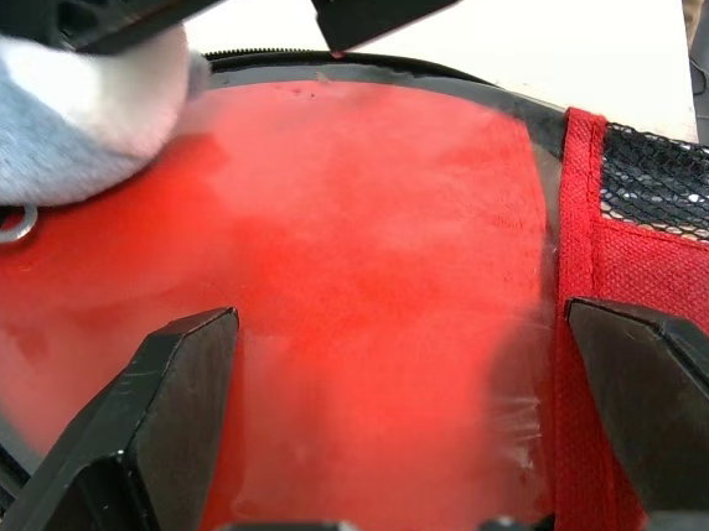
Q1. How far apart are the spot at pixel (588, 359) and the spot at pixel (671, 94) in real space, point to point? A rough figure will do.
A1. 16 centimeters

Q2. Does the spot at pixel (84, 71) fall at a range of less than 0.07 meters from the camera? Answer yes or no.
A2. No

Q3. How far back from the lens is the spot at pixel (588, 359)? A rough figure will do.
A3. 9 centimeters

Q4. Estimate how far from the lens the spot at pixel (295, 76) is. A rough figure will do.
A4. 16 centimeters

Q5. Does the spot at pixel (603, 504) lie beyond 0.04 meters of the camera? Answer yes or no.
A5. Yes

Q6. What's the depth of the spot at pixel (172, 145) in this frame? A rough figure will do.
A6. 14 centimeters

